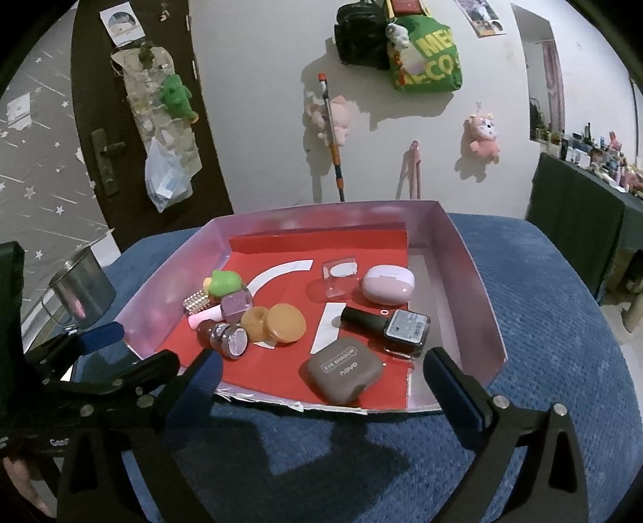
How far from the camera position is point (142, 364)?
0.106m

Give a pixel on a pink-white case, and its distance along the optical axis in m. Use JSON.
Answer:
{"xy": [388, 283], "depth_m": 0.224}

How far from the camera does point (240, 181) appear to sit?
130.3 centimetres

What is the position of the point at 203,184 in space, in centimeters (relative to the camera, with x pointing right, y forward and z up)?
(-61.9, 111.8, 49.7)

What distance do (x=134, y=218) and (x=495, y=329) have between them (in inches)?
40.61

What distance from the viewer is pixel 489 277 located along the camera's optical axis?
0.794 ft

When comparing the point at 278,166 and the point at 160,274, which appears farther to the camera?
the point at 278,166

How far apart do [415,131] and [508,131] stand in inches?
20.75

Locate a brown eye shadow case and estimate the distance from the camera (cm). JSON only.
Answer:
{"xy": [341, 370], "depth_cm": 16.8}

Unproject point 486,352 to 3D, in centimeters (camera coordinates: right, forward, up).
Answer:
(10.3, 12.5, -4.6)

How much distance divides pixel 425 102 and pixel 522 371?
47.07 inches

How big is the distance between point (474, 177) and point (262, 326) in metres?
1.310

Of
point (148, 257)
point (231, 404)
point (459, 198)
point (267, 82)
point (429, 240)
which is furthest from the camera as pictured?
point (459, 198)

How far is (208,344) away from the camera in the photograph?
21.9 cm

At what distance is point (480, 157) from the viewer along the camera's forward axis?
89.6 centimetres

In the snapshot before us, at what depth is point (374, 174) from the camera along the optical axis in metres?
1.154

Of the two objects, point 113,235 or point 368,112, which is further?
point 368,112

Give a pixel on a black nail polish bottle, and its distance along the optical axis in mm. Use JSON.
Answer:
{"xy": [385, 326], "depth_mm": 191}

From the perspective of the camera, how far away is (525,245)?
27.7 cm

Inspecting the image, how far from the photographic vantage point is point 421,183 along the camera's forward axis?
1129 mm
